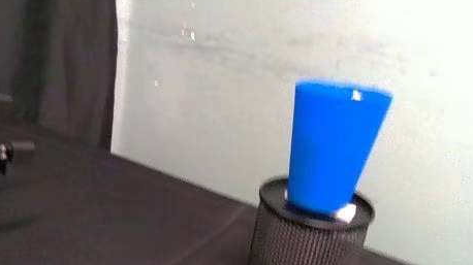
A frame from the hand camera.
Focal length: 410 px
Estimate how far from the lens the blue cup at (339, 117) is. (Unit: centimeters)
Roughly 24.8 cm from the viewpoint.
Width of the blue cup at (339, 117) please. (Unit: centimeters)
My estimate is 5.0 cm.
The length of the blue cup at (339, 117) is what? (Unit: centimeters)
It's 9.6 cm long.
